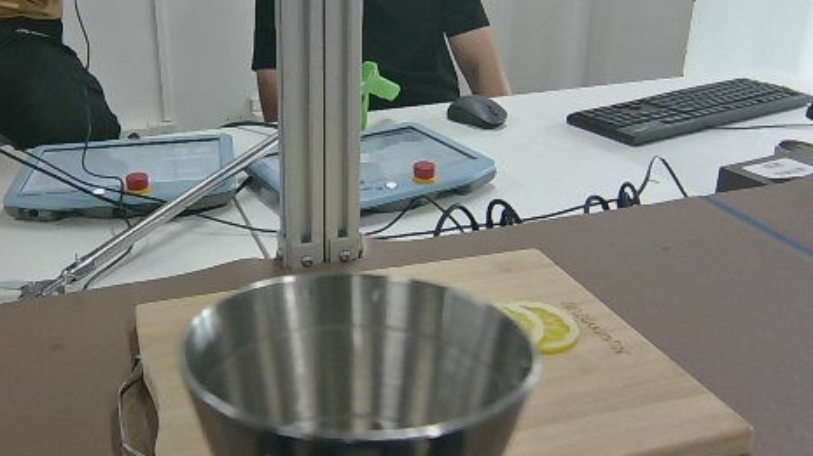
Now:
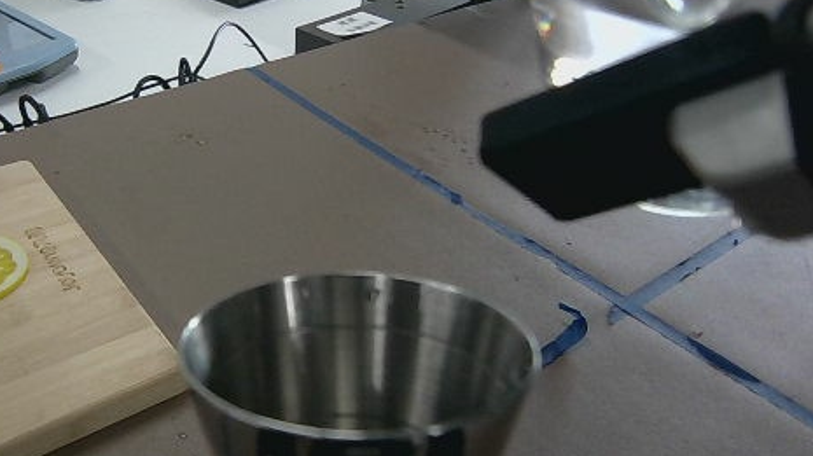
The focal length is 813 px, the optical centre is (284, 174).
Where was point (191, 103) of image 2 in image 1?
[657, 221]
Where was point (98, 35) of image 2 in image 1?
[504, 160]
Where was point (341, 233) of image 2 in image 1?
out of view
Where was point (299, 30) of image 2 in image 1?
[724, 169]
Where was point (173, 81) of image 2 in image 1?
[613, 202]
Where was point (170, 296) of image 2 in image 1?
[701, 376]
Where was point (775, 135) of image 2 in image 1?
out of view
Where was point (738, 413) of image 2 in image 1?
out of view
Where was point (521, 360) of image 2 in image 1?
on the gripper
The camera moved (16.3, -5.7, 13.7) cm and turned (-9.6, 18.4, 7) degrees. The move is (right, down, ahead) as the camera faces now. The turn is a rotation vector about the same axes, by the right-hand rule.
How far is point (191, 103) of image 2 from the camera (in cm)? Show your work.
Same point in image 1: (657, 221)
Lens distortion: small
With the camera's turn undone = (657, 221) rotated by (9.6, -18.4, -7) degrees = (369, 58)
Disparity in x = 369 − 191 = 178 px
Pixels from centre = 369 − 284 = 85 px
Depth = (focal length × move right − pixels from centre × move ahead) / disparity = (813 × 16.3 − 85 × 13.7) / 178 = (13251.9 − 1164.5) / 178 = 12087.4 / 178 = 67.9 cm
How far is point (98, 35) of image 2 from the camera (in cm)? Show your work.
Same point in image 1: (504, 160)
Lens distortion: small
With the camera's turn undone = (504, 160) rotated by (9.6, -18.4, -7) degrees = (228, 13)
Disparity in x = 228 − 98 = 130 px
Pixels from centre = 228 − 284 = -56 px
Depth = (focal length × move right − pixels from centre × move ahead) / disparity = (813 × 16.3 − (-56) × 13.7) / 130 = (13251.9 − (-767.2)) / 130 = 14019.1 / 130 = 107.8 cm
